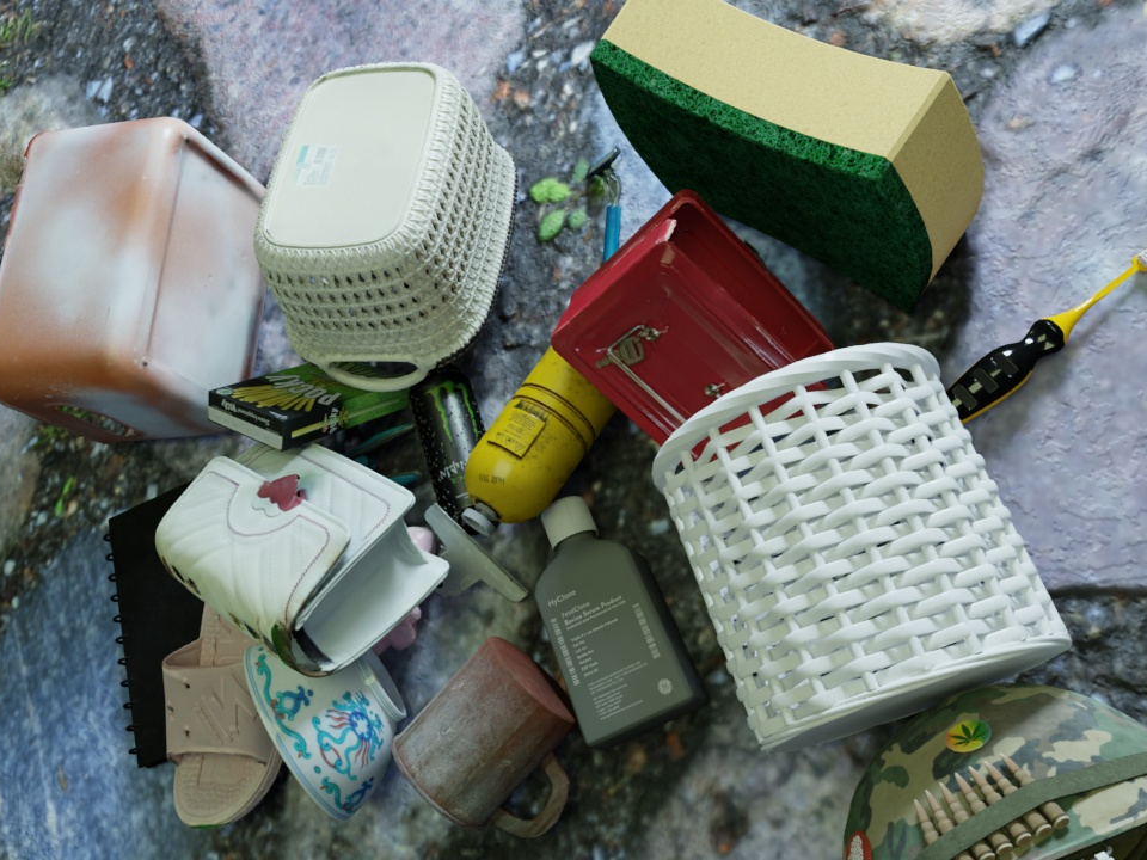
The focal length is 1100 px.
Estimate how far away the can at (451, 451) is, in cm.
87.1
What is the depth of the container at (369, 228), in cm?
87.9
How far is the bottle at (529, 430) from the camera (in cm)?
81.2
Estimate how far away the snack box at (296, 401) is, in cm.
88.9
